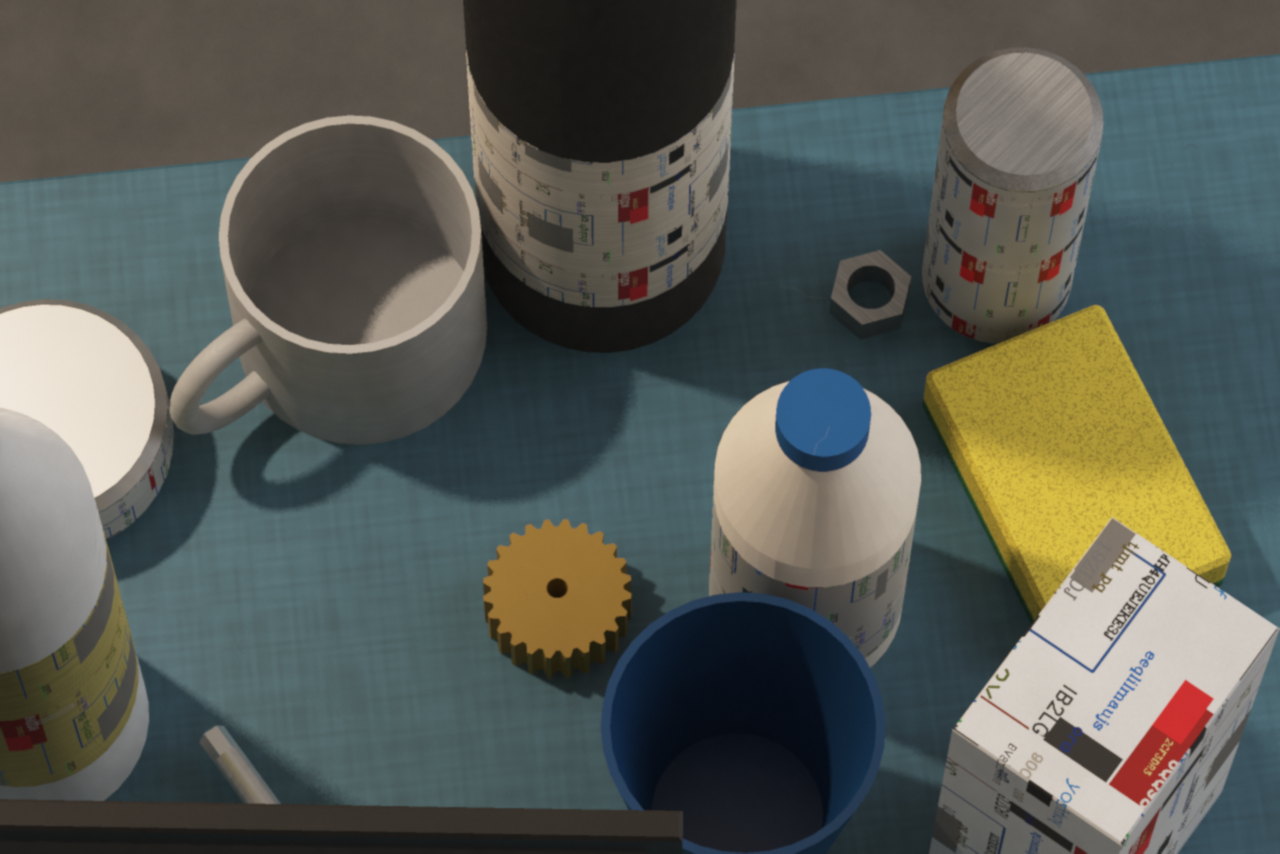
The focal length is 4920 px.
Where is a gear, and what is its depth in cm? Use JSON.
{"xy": [557, 598], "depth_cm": 168.0}
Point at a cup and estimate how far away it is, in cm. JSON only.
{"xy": [745, 725], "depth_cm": 167.4}
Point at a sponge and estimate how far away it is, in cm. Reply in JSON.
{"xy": [1066, 454], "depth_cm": 169.5}
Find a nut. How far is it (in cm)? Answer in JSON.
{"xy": [874, 272], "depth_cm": 174.1}
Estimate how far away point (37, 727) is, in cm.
158.3
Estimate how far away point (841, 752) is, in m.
1.634
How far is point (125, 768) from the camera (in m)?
1.669
